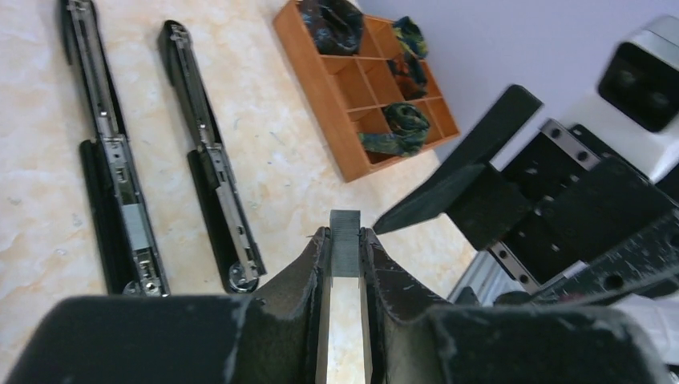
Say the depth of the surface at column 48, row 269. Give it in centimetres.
Estimated at 24.7 centimeters.
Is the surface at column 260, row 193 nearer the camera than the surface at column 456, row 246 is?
yep
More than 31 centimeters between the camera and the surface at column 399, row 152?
yep
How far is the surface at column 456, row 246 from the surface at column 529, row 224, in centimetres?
It comes to 44.3 centimeters.
